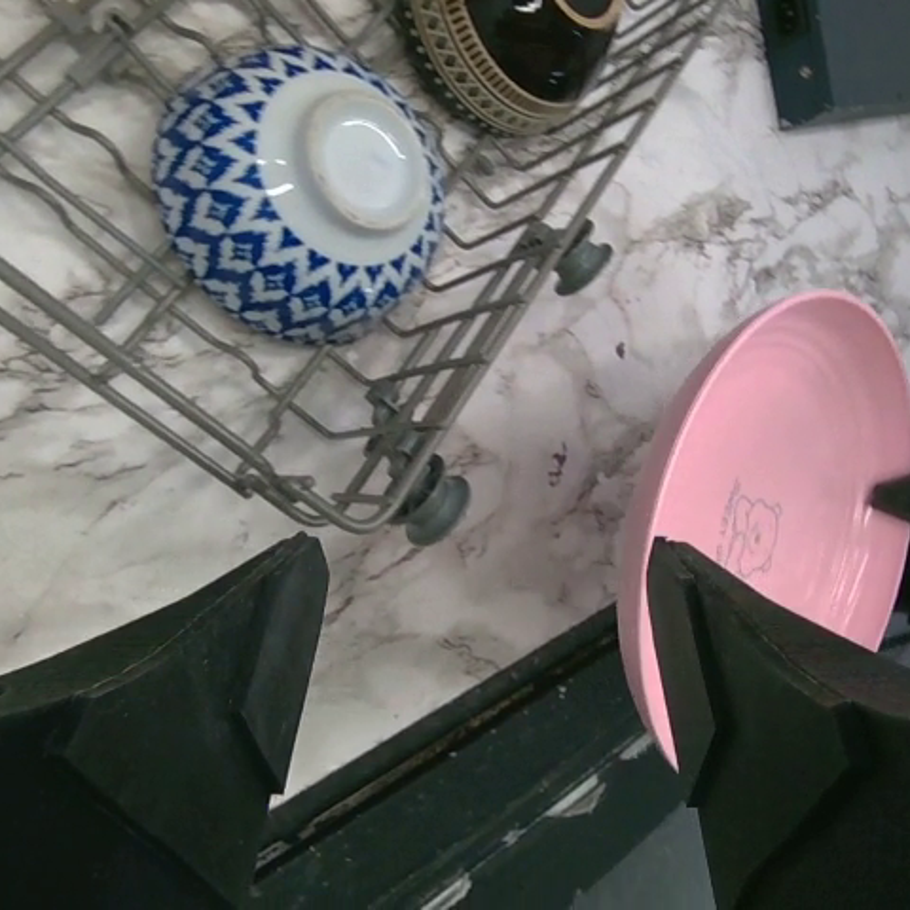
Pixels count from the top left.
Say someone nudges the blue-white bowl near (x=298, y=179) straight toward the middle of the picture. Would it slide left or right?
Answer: Right
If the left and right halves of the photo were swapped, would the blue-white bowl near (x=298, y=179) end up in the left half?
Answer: No
